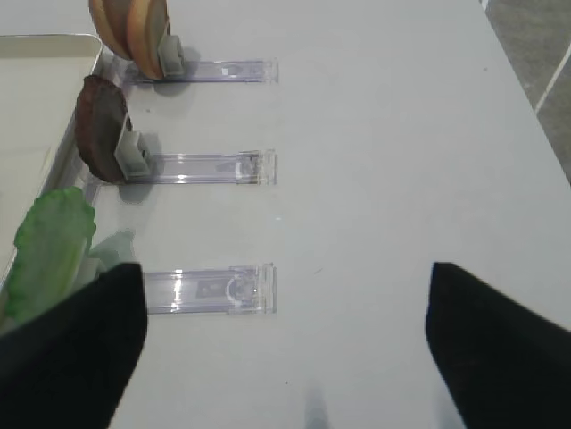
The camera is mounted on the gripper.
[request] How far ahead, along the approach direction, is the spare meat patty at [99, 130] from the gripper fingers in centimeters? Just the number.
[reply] 24.2
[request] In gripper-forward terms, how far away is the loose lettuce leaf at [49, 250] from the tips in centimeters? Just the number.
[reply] 14.0
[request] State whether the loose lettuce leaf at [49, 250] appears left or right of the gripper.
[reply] left
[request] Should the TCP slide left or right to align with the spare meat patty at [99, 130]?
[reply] left
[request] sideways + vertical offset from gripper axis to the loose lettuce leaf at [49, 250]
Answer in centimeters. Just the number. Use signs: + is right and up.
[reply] (-14.8, -6.2)
